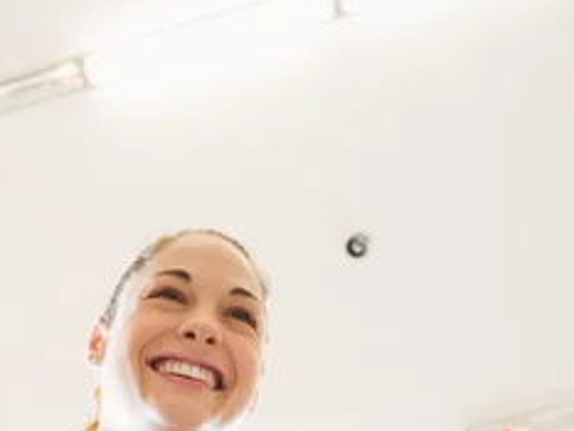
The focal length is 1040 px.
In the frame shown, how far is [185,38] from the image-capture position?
74.3 inches

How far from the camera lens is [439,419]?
2381 mm

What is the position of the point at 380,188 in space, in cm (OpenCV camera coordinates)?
(18, -5, 213)

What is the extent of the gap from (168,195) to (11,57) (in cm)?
41

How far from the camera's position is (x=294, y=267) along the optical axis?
2.17 metres

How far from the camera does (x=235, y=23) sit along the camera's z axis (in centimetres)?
189

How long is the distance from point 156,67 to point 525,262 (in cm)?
89

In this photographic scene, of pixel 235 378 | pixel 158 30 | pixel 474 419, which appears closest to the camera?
pixel 235 378

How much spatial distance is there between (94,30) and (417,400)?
1090 mm

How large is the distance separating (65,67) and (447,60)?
2.32 ft

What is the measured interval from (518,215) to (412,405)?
1.61 feet

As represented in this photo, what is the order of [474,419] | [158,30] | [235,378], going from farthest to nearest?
[474,419], [158,30], [235,378]

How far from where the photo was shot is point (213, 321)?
108 cm

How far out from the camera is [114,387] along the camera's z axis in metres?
1.06

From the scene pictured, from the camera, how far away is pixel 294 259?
7.12 ft

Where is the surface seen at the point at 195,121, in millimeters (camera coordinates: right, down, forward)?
(-174, -175, 1991)

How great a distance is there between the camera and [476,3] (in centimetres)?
198

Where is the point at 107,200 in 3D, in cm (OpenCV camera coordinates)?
(-35, -3, 204)

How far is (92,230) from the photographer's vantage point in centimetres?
206

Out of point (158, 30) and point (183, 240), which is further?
point (158, 30)

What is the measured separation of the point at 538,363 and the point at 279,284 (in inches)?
24.5

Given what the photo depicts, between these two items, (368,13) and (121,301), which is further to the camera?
(368,13)

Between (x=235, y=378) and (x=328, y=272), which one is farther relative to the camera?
(x=328, y=272)
